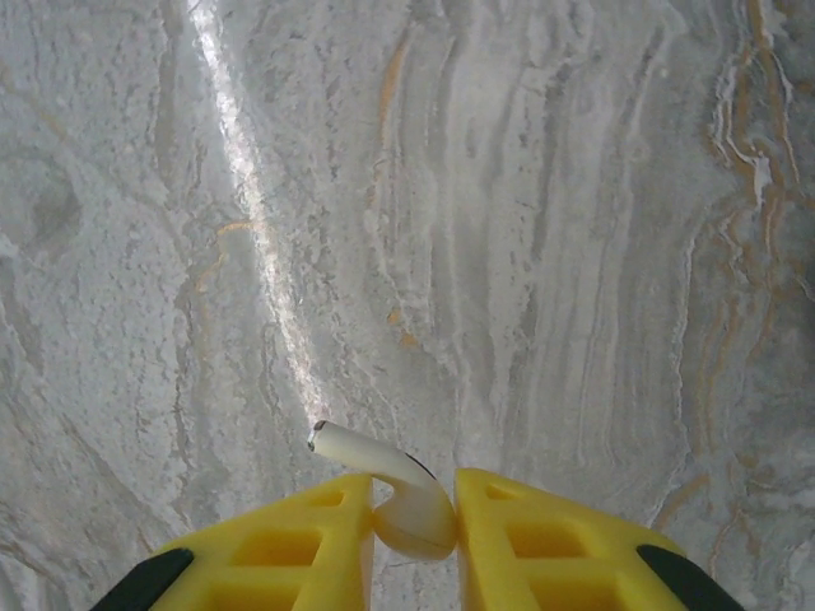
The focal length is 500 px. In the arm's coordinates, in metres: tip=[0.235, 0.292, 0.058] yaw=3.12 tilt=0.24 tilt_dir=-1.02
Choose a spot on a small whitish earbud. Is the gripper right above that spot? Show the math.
Small whitish earbud: pixel (414, 522)
Spot straight below the gripper: (414, 494)
Error right in the image ≈ 0.000 m
Error up in the image ≈ -0.002 m
Image right, in the arm's axes = (cos(yaw), sin(yaw)) = (cos(3.12), sin(3.12)) = (-1.000, 0.022)
Image up, in the arm's axes = (-sin(yaw), cos(yaw)) = (-0.022, -1.000)
Move = error right * image right + error up * image up = 0.000 * (-1.000, 0.022) + (-0.002) * (-0.022, -1.000) = (0.000, 0.002) m
Goal = tip + move = (0.235, 0.292) + (0.000, 0.002) = (0.235, 0.294) m
Length of the move = sqrt(0.000^2 + 0.002^2) = 0.002 m
Lined up (within 0.02 m)? 0.002 < 0.02, so yes
